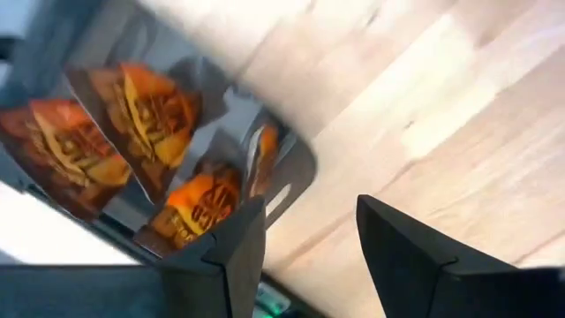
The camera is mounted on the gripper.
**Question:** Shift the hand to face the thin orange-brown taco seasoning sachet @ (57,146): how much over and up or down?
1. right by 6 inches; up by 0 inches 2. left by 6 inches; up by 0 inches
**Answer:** 2.

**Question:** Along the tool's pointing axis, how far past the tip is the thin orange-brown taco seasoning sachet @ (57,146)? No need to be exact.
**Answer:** 3 inches

